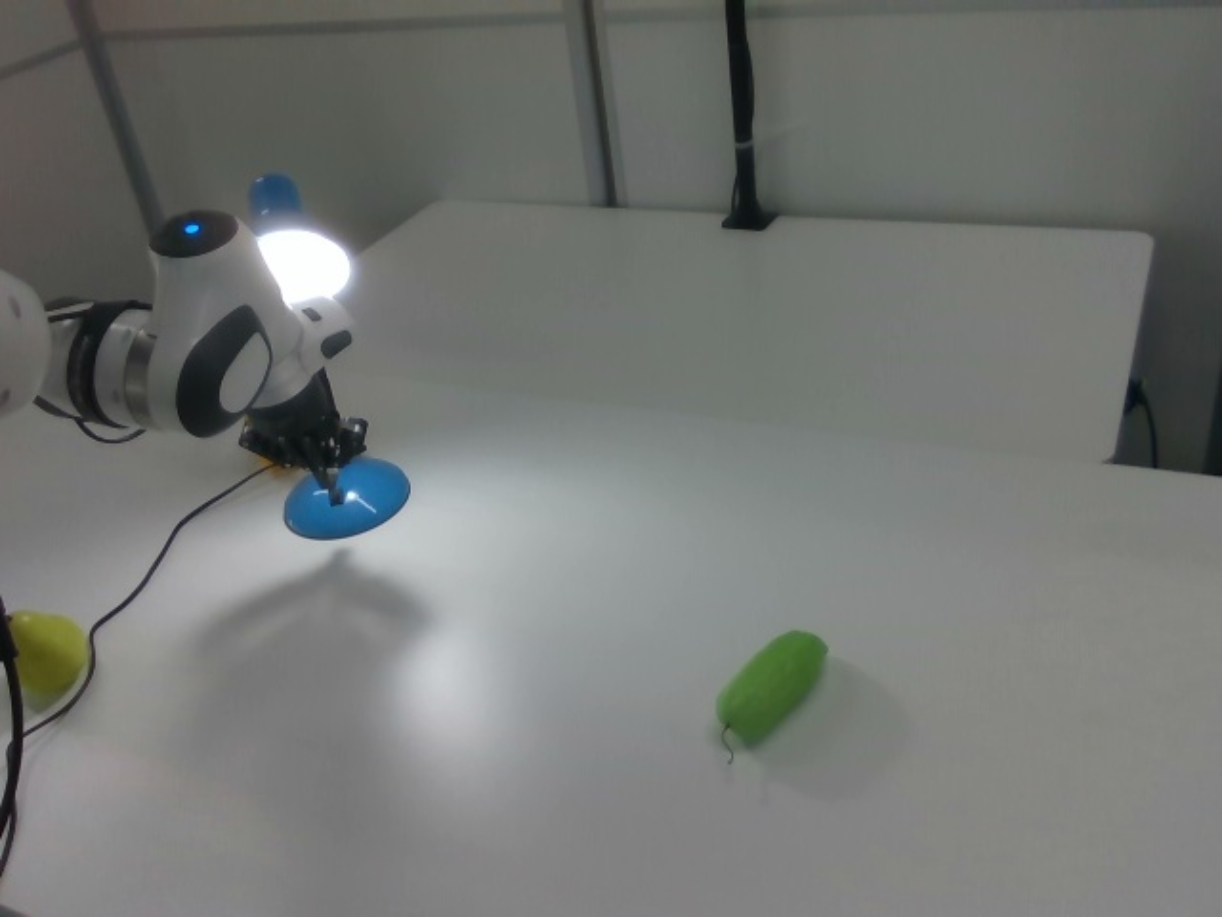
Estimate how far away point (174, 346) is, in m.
0.891
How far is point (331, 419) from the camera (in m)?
1.112
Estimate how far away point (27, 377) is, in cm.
70.3
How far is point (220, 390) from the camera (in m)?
0.905
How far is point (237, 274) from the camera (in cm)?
92.5
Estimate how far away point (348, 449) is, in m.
1.142
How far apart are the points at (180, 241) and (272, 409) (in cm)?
19.3
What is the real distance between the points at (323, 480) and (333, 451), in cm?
4.4
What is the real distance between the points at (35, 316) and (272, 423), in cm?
36.6
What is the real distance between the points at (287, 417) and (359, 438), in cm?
8.3
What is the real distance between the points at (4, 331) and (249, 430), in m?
0.467
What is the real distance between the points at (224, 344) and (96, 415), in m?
0.124
